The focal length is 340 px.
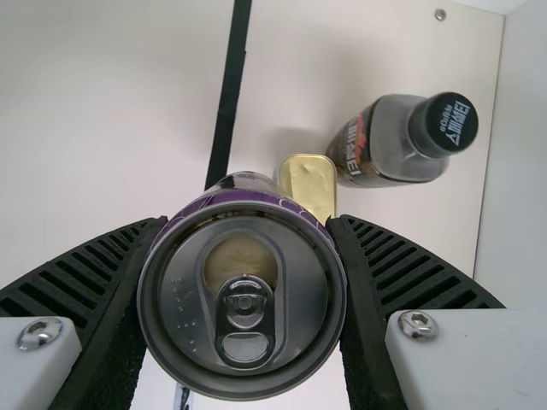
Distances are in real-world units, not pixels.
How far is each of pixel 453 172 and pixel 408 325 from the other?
382 mm

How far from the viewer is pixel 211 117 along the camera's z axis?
0.346m

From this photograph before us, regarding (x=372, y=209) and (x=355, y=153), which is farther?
(x=372, y=209)

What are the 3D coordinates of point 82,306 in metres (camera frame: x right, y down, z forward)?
(-0.044, 0.023, 0.076)

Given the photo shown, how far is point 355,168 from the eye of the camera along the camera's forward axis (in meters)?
0.278

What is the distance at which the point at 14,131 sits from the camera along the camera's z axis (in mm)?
316

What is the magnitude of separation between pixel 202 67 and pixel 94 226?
19.4cm

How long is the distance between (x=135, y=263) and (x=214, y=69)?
301 mm

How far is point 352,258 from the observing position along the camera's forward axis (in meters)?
0.093

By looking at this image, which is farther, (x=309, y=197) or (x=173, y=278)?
(x=309, y=197)

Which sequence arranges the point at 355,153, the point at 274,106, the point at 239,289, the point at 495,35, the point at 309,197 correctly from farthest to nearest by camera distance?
the point at 495,35, the point at 274,106, the point at 309,197, the point at 355,153, the point at 239,289

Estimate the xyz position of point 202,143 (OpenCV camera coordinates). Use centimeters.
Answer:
(-7.4, -6.2, 34.4)

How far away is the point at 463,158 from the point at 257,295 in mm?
395

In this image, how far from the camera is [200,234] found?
0.086 meters

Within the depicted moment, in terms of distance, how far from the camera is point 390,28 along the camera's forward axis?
38.2cm

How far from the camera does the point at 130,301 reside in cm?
8.0

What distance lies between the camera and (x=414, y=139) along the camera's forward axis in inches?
8.60

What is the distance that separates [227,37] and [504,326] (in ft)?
1.189

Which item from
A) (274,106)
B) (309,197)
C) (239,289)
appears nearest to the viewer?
(239,289)

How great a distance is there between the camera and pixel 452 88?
1.294 feet

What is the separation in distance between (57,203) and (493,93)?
50.1cm

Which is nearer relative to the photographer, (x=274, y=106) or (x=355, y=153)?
(x=355, y=153)

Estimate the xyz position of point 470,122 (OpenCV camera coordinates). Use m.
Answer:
(0.124, -0.052, 0.211)
